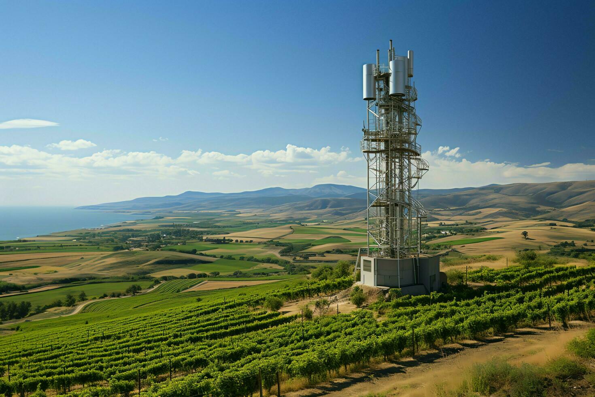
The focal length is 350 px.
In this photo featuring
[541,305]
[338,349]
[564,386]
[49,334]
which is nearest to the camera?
[564,386]

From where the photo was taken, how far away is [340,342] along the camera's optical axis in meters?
22.2

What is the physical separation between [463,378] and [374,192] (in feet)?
80.8

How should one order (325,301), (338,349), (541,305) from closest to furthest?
(338,349)
(541,305)
(325,301)

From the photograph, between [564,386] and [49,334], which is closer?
[564,386]

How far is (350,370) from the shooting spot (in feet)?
65.9

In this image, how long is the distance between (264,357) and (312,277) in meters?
34.6

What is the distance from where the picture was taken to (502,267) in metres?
51.1

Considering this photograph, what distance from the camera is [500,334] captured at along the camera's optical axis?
78.3ft

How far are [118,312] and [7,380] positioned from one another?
40.3 m

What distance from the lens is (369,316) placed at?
93.4 feet

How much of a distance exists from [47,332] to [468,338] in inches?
1974

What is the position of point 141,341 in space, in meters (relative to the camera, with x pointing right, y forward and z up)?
(-14.52, 32.38, -13.24)

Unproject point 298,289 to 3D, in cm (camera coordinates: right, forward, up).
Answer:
(12, 4247, -1111)

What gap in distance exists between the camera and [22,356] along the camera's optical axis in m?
33.0

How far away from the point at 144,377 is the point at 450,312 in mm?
22613

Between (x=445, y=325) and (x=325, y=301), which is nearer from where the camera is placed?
(x=445, y=325)

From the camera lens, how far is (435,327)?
22.6 m

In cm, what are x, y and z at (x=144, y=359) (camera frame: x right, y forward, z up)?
(-1153, 2633, -1211)

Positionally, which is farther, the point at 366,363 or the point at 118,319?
the point at 118,319

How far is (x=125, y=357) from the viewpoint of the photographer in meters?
27.7

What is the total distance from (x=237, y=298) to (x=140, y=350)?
19.6 metres

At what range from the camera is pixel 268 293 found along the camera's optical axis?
47594 millimetres
